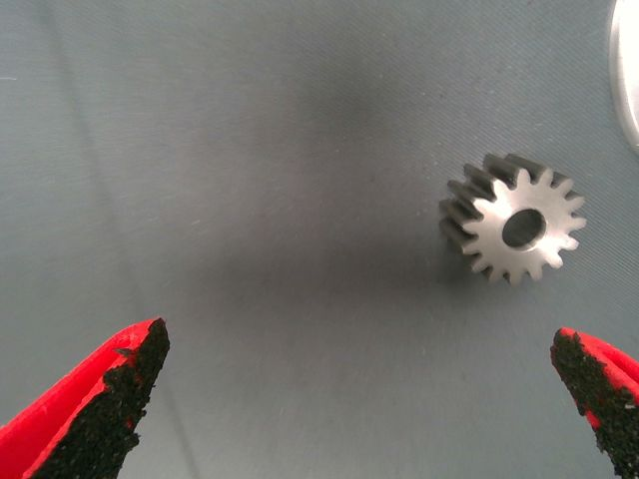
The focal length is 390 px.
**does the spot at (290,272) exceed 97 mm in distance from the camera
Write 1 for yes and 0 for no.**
1

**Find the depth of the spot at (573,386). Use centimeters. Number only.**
9.0

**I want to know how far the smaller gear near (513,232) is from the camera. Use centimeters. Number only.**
14.4

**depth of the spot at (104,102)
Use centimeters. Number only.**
13.3

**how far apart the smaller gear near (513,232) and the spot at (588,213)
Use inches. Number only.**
1.7

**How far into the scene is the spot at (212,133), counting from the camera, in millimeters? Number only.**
139

